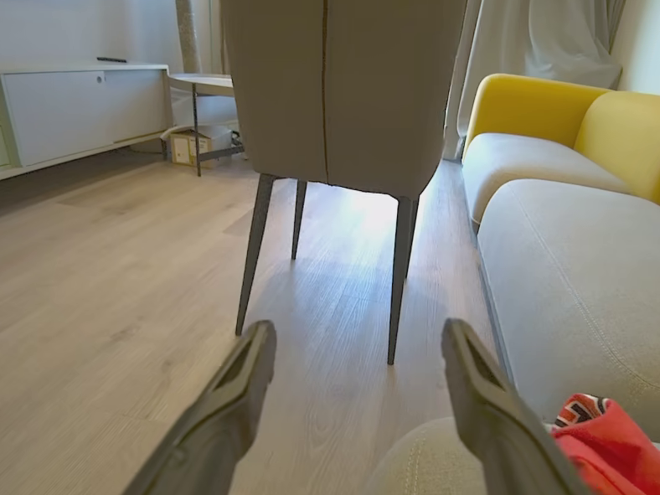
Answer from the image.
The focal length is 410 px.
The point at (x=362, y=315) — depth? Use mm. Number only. 1151
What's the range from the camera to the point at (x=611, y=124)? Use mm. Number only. 1829
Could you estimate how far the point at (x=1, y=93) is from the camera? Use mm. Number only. 1436
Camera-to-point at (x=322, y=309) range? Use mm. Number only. 1163
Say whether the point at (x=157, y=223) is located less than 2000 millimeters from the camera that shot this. yes
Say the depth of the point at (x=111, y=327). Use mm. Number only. 1021
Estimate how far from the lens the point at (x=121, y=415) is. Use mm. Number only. 781
